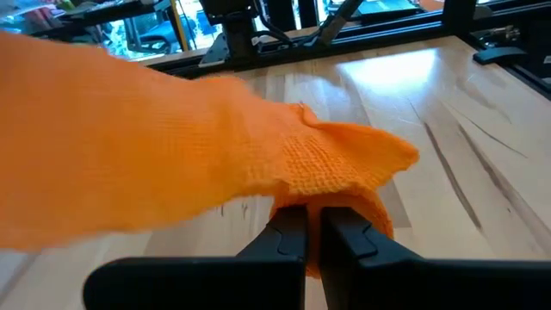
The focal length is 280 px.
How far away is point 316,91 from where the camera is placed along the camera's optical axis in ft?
1.306

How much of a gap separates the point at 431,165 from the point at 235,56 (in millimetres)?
379

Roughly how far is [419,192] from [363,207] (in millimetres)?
169

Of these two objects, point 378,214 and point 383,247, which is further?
point 378,214

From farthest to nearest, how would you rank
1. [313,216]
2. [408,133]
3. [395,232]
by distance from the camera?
[408,133] > [395,232] > [313,216]

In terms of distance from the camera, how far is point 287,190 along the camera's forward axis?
89 millimetres

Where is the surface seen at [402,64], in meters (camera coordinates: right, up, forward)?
(0.183, 0.138, 0.408)

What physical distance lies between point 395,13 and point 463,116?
30.3 centimetres

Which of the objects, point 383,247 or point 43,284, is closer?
point 383,247

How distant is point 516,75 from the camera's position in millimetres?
332

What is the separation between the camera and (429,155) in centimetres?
26.2

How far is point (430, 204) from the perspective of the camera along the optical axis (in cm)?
22.3

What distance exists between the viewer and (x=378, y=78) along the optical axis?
390 millimetres

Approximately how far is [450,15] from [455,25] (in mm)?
17

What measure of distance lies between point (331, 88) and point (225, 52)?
0.239 m

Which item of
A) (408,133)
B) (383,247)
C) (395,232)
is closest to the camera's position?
(383,247)

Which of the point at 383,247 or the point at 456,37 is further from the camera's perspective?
the point at 456,37

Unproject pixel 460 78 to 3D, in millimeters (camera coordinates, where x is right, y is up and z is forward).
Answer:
(230, 100, 349)

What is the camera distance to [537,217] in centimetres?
20.0

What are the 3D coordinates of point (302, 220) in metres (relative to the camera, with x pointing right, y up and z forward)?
(0.007, -0.018, 0.078)

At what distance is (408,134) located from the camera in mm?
289

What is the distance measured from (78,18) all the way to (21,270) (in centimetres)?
196.6

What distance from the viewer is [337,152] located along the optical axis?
0.102 meters
